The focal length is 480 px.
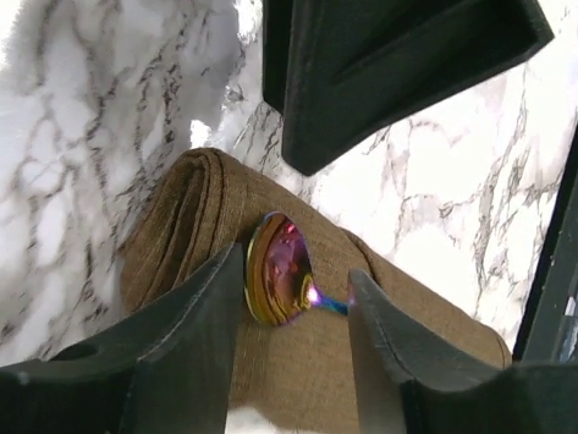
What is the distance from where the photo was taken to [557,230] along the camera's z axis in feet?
1.21

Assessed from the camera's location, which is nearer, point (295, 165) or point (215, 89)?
point (295, 165)

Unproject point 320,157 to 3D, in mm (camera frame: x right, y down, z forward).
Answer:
(10, -18, 144)

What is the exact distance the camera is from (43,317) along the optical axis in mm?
167

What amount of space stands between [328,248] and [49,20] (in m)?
0.13

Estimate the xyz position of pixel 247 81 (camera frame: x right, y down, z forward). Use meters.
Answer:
(-0.017, -0.057, 0.202)

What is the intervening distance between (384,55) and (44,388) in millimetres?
104

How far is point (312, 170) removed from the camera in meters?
0.15

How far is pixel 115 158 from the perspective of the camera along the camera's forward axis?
6.91 inches

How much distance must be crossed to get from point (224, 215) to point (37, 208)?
6.2 centimetres

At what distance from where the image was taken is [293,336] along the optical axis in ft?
0.64

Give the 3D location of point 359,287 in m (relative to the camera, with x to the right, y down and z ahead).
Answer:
(0.018, 0.018, 0.122)

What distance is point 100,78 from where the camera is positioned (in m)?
0.17

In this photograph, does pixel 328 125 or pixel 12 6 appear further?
pixel 12 6

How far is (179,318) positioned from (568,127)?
368 mm

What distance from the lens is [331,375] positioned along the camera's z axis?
0.21 metres

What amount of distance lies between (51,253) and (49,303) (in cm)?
1.7

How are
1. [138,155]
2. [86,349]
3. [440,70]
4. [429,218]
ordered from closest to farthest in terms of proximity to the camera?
[86,349]
[440,70]
[138,155]
[429,218]

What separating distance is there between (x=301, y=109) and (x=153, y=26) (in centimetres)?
8.5

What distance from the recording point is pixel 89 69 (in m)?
0.17

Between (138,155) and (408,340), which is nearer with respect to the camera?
(408,340)

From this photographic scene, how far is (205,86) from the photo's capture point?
0.19 meters

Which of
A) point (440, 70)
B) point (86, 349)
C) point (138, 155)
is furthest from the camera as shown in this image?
point (138, 155)
